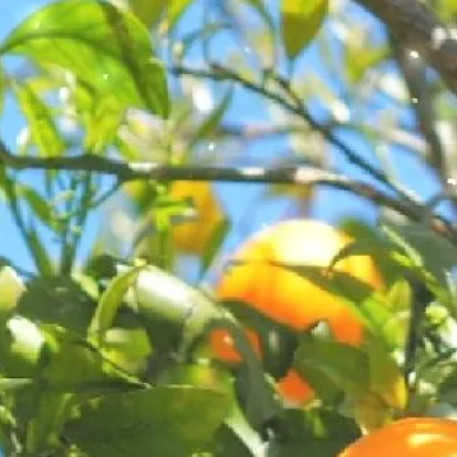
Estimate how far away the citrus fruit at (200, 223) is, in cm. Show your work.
Edges: (197, 181), (197, 255)
True span ≈ 3.0 cm
Span in pixels = 255 - 181 = 74 px
Focal length ≈ 3730 px
Depth = focal length × true span / span in pixels = 3730 × 3.0 / 74 = 151.2 cm
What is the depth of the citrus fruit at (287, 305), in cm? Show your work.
Edges: (319, 221), (230, 364)
True span ≈ 5.9 cm
Span in pixels = √((319 - 230)² + (364 - 221)²) = 168 px
Depth = focal length × true span / span in pixels = 3730 × 5.9 / 168 = 131.0 cm
